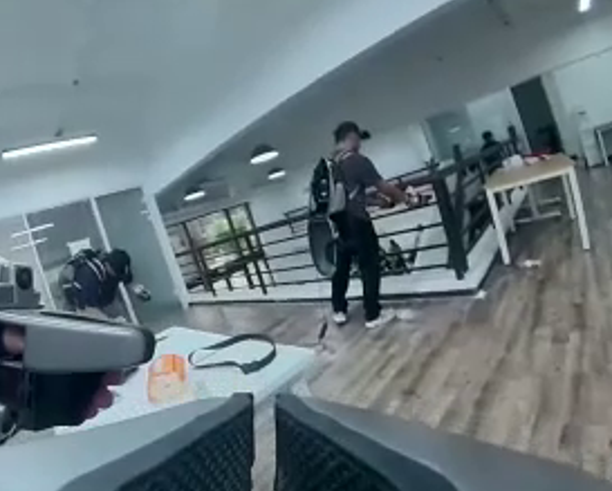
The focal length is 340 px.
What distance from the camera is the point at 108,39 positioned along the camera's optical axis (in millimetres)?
3016

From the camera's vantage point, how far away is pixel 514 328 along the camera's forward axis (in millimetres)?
1924

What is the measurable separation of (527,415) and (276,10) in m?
3.616

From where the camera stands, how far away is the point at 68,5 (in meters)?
2.252

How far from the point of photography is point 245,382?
30.40 inches

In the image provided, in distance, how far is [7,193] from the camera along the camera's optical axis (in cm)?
361.4

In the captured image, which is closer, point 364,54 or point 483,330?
point 483,330

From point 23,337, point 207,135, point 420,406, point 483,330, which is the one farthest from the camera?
point 207,135

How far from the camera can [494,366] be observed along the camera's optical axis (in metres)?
1.663

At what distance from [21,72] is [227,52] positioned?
244.7cm

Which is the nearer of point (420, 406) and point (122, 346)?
point (122, 346)

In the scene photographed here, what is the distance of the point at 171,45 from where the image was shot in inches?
143.14

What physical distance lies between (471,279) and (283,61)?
262.4cm

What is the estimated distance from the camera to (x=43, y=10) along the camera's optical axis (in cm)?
214.2

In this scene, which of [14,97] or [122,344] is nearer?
[122,344]

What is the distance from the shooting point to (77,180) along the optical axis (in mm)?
4310

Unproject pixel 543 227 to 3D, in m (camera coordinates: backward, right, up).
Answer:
(-3.517, 2.707, 0.175)

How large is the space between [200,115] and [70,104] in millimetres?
2099

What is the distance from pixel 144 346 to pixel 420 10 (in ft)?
9.234

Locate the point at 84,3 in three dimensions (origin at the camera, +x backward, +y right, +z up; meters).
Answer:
(-2.332, -2.042, 2.300)

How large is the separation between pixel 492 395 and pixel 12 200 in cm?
556.7

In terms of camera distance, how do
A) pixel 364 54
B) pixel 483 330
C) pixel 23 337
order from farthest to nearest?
pixel 364 54, pixel 483 330, pixel 23 337

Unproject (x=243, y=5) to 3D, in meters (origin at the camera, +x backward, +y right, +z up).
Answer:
(-3.060, -0.608, 2.546)
